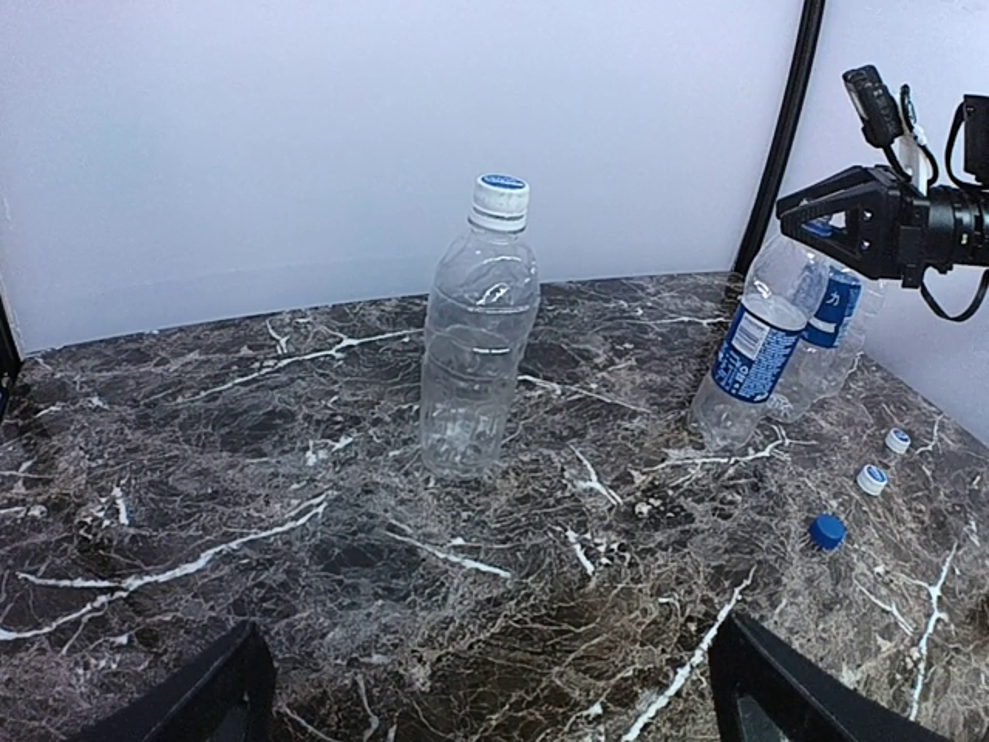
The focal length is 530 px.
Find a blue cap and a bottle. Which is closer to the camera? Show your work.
Blue cap: pixel (825, 529), depth ≈ 35.9 cm
Bottle: pixel (486, 286), depth ≈ 29.1 cm
Depths: 29.1 < 35.9
Closer: bottle
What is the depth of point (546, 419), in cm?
45.7
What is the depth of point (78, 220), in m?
0.416
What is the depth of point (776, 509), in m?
0.390
